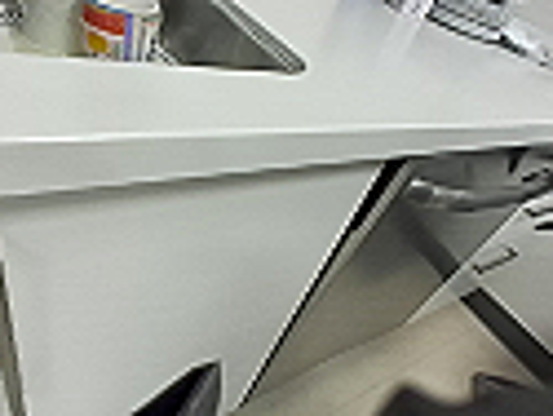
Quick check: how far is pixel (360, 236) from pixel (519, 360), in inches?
50.2 in
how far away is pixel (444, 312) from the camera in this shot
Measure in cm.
156.6 cm
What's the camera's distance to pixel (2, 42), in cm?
53.3 cm
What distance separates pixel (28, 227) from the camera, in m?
0.292 m
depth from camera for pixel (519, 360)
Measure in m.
1.470 m
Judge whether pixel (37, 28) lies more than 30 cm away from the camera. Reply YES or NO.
YES
